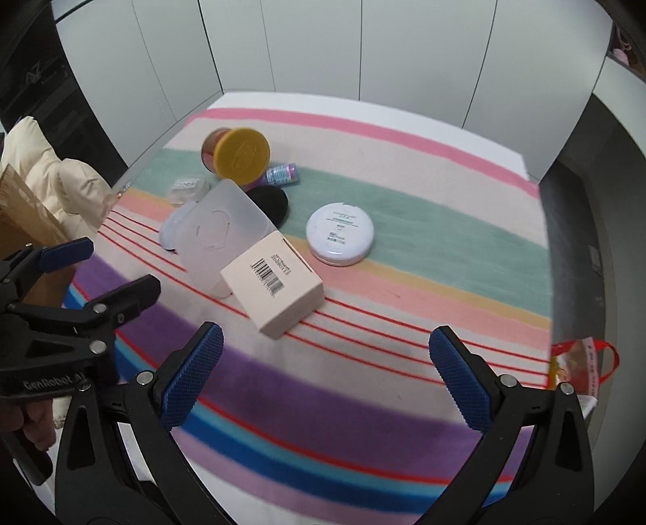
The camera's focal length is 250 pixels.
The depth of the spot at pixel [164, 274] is 0.208 m.
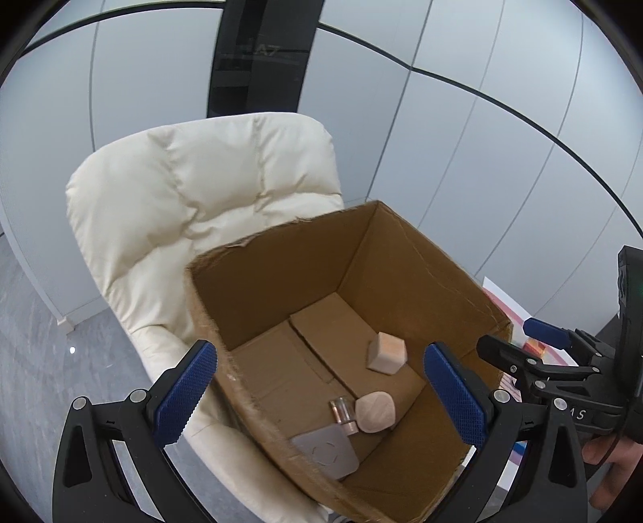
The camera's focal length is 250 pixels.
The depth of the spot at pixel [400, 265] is 0.373 m.
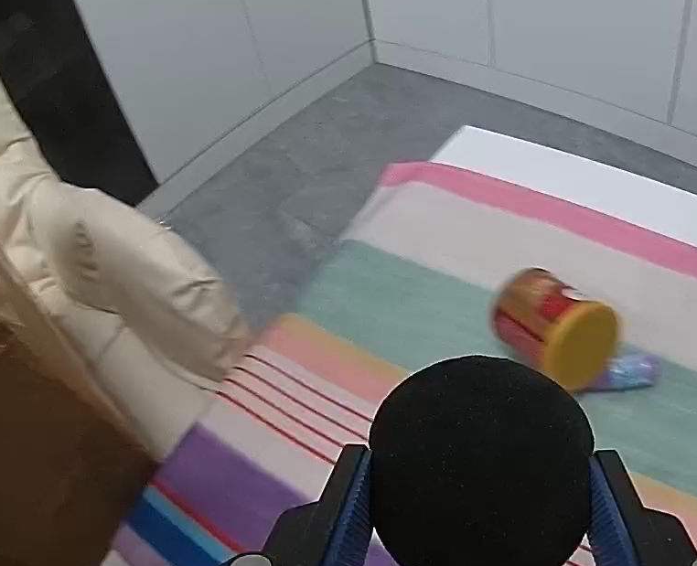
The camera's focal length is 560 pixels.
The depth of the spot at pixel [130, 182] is 1.249 m.
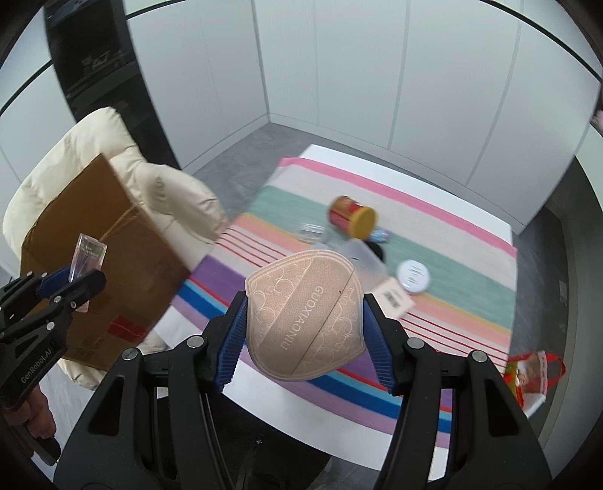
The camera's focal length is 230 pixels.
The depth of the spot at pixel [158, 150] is 0.987 m.
